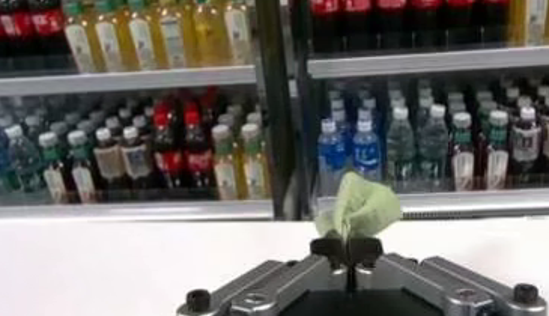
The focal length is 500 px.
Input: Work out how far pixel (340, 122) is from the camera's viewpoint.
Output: 116.5 centimetres or so.
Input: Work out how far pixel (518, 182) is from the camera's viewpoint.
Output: 108.7 centimetres or so.
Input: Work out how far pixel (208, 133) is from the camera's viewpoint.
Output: 121.5 centimetres or so.
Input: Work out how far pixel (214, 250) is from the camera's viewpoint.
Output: 38.2 centimetres or so.
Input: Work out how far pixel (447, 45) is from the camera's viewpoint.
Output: 102.7 centimetres or so.
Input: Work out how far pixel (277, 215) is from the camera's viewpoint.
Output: 113.7 centimetres or so.
